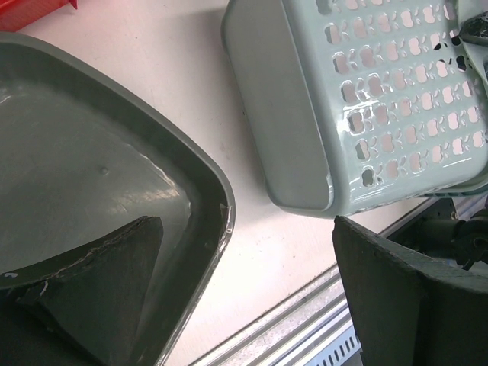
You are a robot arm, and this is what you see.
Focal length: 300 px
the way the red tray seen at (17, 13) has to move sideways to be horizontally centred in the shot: right.
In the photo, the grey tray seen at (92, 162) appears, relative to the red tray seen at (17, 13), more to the right.
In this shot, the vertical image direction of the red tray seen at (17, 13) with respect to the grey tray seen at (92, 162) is up.
